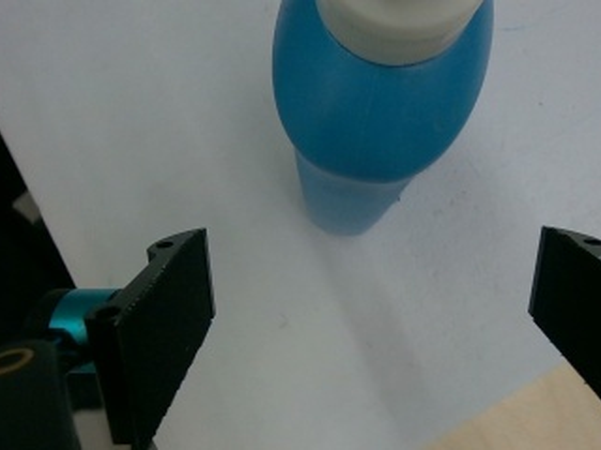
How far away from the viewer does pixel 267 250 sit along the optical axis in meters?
0.248

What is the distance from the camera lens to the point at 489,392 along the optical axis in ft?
0.759

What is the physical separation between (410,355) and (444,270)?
2.12 inches

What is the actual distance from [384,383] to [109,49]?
0.891 ft

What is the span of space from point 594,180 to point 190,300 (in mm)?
260

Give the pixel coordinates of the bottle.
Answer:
(382,113)

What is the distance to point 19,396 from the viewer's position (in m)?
0.053

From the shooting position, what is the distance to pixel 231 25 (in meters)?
0.269

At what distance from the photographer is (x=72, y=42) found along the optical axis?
10.81 inches

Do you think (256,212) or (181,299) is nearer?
(181,299)

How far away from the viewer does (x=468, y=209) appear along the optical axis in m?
0.244

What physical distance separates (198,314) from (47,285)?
0.299 meters

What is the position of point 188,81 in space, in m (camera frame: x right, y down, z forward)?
(-0.071, -0.092, 0.266)

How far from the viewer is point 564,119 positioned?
248mm

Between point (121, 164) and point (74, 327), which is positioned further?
point (121, 164)

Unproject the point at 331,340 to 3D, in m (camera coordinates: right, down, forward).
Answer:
(0.019, 0.068, 0.240)

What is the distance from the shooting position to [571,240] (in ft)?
0.276

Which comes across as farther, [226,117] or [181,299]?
[226,117]
